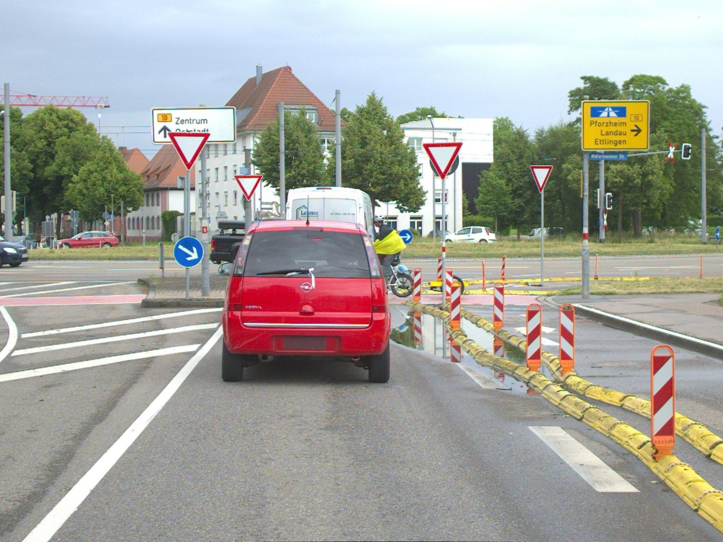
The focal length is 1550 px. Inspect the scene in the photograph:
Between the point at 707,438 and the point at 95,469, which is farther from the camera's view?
the point at 707,438

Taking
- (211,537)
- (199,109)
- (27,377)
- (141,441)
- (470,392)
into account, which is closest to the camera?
(211,537)

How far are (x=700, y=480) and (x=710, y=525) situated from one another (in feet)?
3.19

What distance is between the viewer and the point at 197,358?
58.2ft

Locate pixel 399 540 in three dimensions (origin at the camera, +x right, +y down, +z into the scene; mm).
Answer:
(186, 1302, 7531)

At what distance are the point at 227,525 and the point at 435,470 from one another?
2.21m

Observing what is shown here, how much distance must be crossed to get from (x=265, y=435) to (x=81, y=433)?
135cm

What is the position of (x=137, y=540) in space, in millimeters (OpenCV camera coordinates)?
(-1085, 1300, 7519)

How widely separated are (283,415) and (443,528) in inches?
187

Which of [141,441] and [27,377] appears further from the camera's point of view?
[27,377]

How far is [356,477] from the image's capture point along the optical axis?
370 inches

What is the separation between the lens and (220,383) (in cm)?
1500

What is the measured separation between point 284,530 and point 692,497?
95.7 inches

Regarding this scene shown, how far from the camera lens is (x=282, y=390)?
14576 mm

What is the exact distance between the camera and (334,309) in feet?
48.8

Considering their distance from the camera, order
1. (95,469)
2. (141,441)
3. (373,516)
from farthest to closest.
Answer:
1. (141,441)
2. (95,469)
3. (373,516)

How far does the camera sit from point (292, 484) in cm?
926

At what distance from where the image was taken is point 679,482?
9417 millimetres

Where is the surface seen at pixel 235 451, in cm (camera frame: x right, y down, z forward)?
(-85, 122, 1052)

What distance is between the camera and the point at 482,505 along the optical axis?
851cm

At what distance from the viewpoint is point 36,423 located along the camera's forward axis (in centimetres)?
1207

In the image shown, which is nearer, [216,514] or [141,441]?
[216,514]

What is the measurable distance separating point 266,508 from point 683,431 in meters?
4.46
